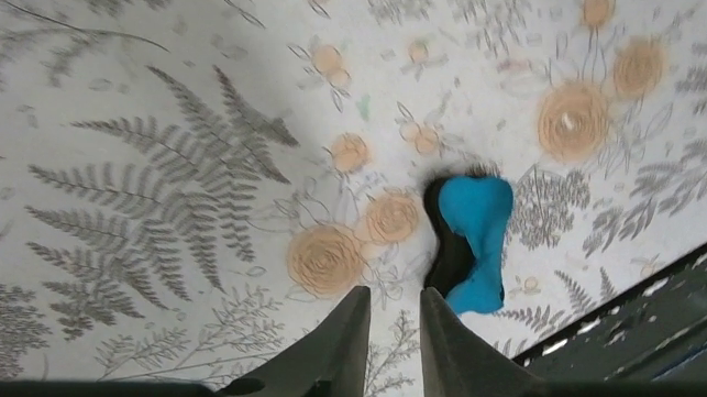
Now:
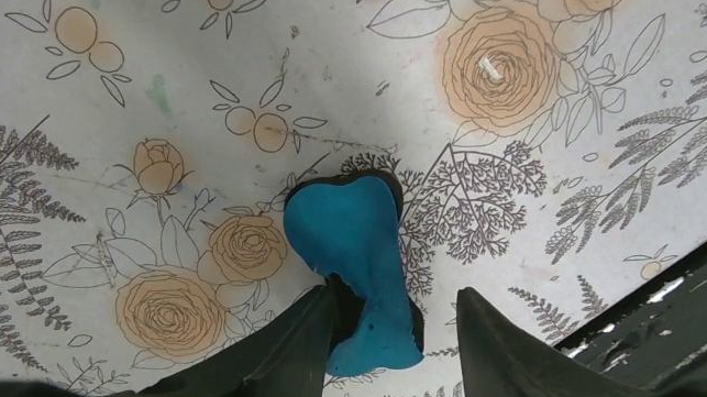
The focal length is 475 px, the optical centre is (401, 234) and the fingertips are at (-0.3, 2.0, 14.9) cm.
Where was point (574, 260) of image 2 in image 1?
[599, 256]
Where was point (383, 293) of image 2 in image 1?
[488, 256]
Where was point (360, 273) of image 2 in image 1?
[475, 240]
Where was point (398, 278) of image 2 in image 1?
[500, 245]
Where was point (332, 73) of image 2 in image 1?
[473, 110]
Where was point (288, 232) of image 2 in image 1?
[436, 206]
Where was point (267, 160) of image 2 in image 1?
[420, 159]
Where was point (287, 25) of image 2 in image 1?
[453, 77]
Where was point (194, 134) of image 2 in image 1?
[378, 135]
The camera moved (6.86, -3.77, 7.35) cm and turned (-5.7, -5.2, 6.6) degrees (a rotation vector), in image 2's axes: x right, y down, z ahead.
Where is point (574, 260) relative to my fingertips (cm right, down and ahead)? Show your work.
Match in image 1: (599, 256)
Lens distortion: small
Without the rotation = (599, 256) rotated by (5.7, 5.2, -6.6) degrees = (651, 182)
Shift in y = 182 - 260 = -78 px
Pixels from centre = 182 - 234 = -52 px
Depth = (focal length × move down - pixels from centre × move ahead) / shift = (475 × (-3.77) - (-52) × 7.35) / (-78) = (-1790.75 - (-382.2)) / (-78) = -1408.55 / (-78) = 18.1 cm
Right of the camera = (x - centre x) × depth / focal length = (574 - 401) × 18.1 / 475 = 6.6 cm
Down from the camera = (y - centre y) × depth / focal length = (260 - 234) × 18.1 / 475 = 1.0 cm
From the fingertips = (right, down, depth) - fingertips = (6.6, 1.0, 18.1) - (-0.3, 2.0, 14.9) = (6.9, -1.0, 3.2) cm
Would closing now pinch that exact spot? no
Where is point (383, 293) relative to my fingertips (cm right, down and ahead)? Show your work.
Match in image 1: (488, 256)
Lens distortion: small
Without the rotation = (488, 256) rotated by (5.7, 5.2, -6.6) degrees = (533, 196)
Shift in x = 533 - 383 = 150 px
Pixels from centre = 533 - 401 = 132 px
Depth = (focal length × move right - pixels from centre × move ahead) / shift = (475 × 6.86 - 132 × 7.35) / 150 = (3258.5 - 970.2) / 150 = 2288.3 / 150 = 15.3 cm
Right of the camera = (x - centre x) × depth / focal length = (383 - 401) × 15.3 / 475 = -0.6 cm
Down from the camera = (y - centre y) × depth / focal length = (293 - 234) × 15.3 / 475 = 1.9 cm
From the fingertips = (right, down, depth) - fingertips = (-0.6, 1.9, 15.3) - (-0.3, 2.0, 14.9) = (-0.3, -0.1, 0.4) cm
Would closing now pinch that exact spot? yes
